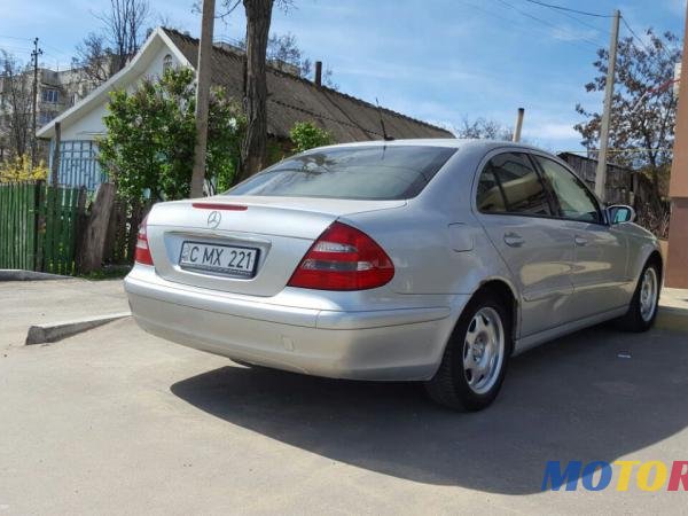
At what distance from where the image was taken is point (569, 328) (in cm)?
487

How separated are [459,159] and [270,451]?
6.33ft

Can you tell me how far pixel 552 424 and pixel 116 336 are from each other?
3436 millimetres

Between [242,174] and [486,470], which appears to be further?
[242,174]

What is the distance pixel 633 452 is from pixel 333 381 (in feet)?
5.91

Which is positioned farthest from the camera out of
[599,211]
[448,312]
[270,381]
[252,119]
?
[252,119]

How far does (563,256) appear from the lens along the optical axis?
463 centimetres

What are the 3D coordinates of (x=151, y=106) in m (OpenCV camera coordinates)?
(-2.88, -2.28, 10.41)

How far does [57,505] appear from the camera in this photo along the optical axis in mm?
2659

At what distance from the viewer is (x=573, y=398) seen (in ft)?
14.0

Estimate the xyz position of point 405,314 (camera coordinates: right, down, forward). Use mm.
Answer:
(285, 264, 3279)

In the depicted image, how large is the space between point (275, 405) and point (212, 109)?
752 centimetres

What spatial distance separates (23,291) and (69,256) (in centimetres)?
169

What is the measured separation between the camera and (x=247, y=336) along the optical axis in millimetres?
3340

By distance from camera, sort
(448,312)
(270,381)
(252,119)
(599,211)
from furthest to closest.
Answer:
(252,119), (599,211), (270,381), (448,312)

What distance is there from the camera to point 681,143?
31.8 ft

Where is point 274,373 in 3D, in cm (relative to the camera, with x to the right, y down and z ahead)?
(-46, 75, 458)

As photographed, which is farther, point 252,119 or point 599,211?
point 252,119

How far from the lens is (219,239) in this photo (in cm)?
356

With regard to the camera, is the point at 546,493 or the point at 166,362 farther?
the point at 166,362

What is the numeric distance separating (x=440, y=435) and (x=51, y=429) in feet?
6.42

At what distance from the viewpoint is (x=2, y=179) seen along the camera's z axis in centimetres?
2249

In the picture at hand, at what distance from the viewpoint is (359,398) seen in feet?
13.6
